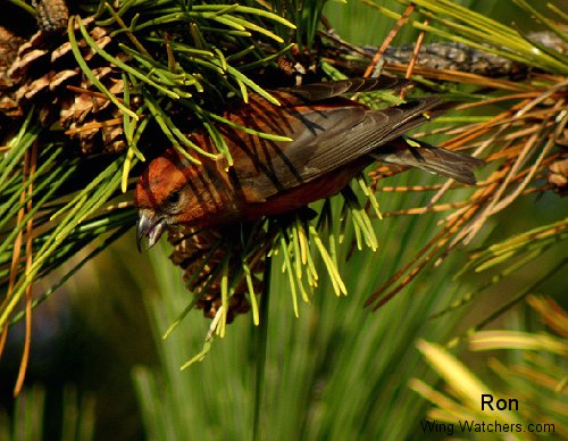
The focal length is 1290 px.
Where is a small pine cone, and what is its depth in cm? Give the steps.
Location: (210, 269)
Opposite edges: (176, 230), (248, 310)
Size in the image = √((248 - 176)² + (310 - 230)²) = 108 px
Real size ≈ 4.3 cm
Distance = focal length × real size / size in the image = 1290 × 4.3 / 108 = 51.4 cm
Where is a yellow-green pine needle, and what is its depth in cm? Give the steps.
Location: (289, 274)
Opposite edges: (282, 232), (298, 316)
Size in the image = √((298 - 282)² + (316 - 232)²) = 86 px
Real size ≈ 3.1 cm
Distance = focal length × real size / size in the image = 1290 × 3.1 / 86 = 46.5 cm
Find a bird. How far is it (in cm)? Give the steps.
Location: (291, 160)
Opposite edges: (134, 198), (444, 109)
Size in the image = √((444 - 134)² + (198 - 109)²) = 323 px
Real size ≈ 13.2 cm
Distance = focal length × real size / size in the image = 1290 × 13.2 / 323 = 52.7 cm
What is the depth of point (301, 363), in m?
0.549
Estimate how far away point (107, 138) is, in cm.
46.7
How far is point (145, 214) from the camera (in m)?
0.504
